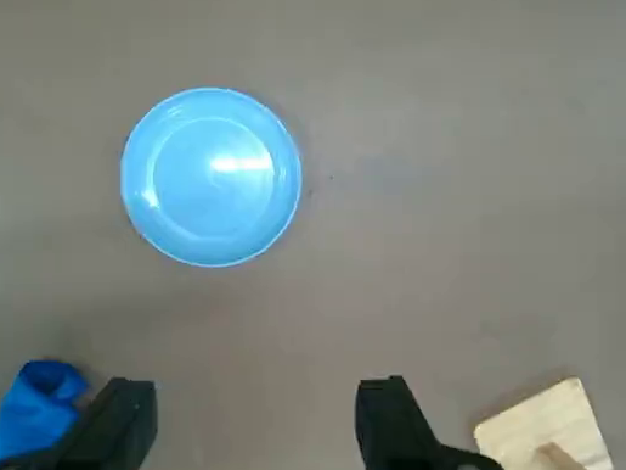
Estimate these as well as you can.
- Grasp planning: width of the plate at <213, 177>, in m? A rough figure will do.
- Around 0.20 m across.
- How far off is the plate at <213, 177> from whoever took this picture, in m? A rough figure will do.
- The camera is 0.54 m from the plate at <213, 177>.
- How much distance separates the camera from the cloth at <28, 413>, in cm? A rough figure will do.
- The camera is 51 cm from the cloth at <28, 413>.
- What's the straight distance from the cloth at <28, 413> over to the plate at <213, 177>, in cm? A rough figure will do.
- About 33 cm.
